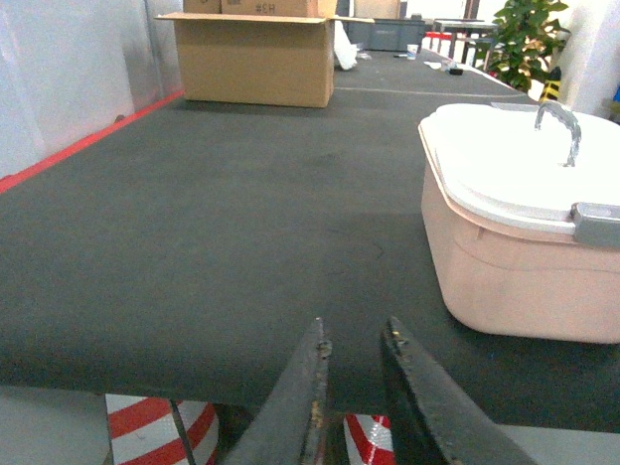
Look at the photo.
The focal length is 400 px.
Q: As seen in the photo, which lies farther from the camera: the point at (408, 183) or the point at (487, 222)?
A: The point at (408, 183).
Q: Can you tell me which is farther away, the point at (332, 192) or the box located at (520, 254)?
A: The point at (332, 192).
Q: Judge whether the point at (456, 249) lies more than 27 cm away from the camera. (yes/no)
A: Yes.
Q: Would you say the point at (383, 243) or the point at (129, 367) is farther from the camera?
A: The point at (383, 243).
